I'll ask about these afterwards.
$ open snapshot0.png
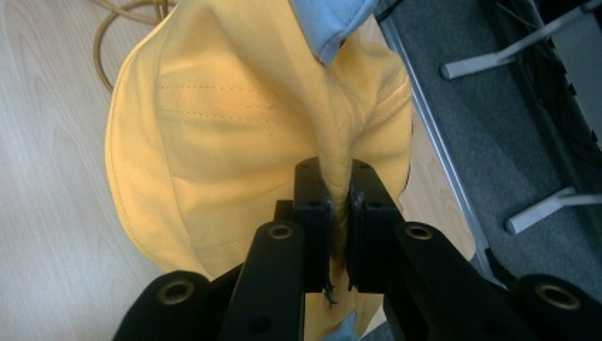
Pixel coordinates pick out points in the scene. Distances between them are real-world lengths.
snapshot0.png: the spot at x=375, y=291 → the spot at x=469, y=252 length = 48.9 cm
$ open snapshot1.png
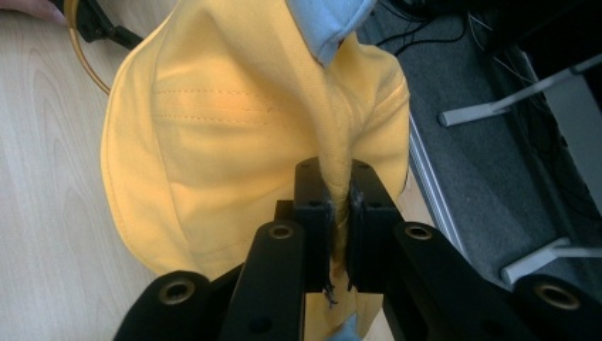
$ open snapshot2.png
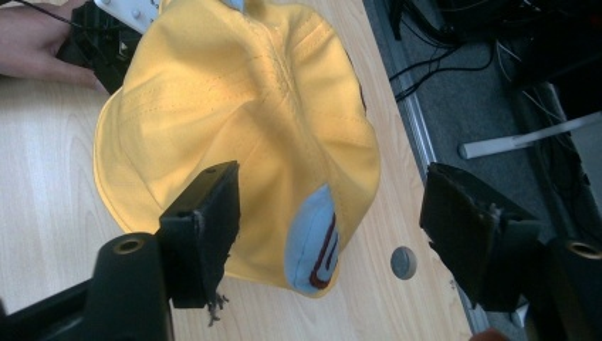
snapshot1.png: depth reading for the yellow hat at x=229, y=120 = 13.1 cm
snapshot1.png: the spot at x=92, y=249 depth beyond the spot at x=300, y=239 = 26.9 cm
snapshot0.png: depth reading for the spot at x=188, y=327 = 5.1 cm
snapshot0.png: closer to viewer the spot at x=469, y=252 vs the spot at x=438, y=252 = the spot at x=438, y=252
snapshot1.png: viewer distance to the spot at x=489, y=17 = 180.3 cm
